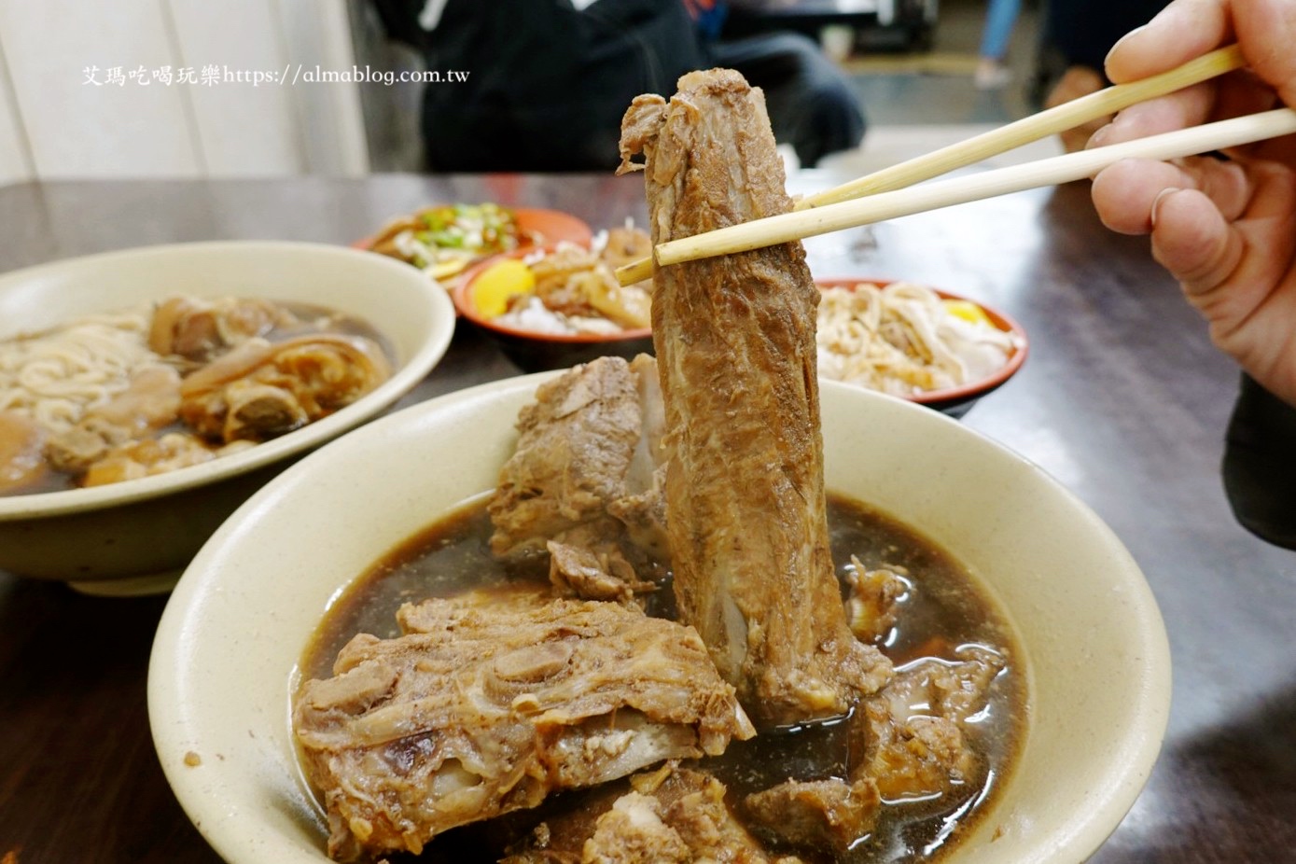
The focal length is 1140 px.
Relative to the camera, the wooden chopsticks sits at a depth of 23.6 cm.
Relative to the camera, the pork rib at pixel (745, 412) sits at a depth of 25.1 cm.
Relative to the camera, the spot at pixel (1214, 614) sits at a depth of 32.6 cm.
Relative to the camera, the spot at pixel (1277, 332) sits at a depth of 33.6 cm.
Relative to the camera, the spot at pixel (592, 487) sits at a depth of 31.5 cm.
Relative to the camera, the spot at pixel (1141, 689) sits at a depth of 23.9 cm.
